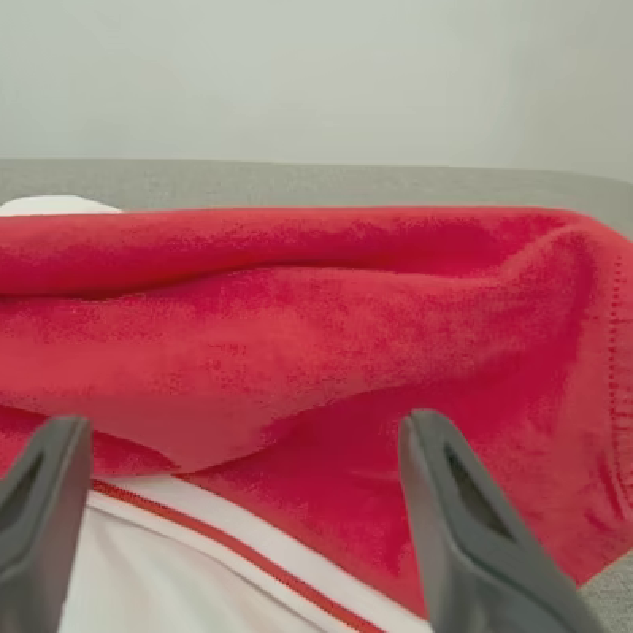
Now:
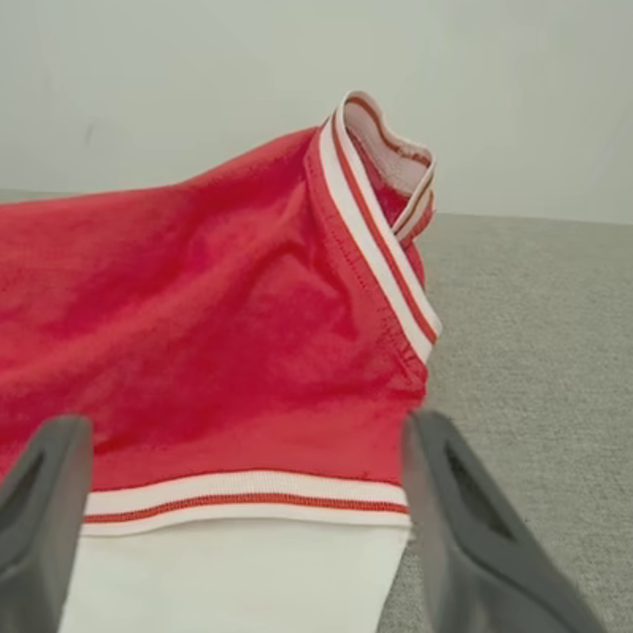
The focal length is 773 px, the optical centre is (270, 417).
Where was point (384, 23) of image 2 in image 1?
out of view
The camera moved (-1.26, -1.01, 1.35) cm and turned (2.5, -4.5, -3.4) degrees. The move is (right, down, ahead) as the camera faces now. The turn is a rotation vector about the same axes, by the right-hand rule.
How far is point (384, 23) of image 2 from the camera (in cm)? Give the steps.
Same point in image 1: out of view, so can't triangulate
Depth by eye: about 60.5 cm
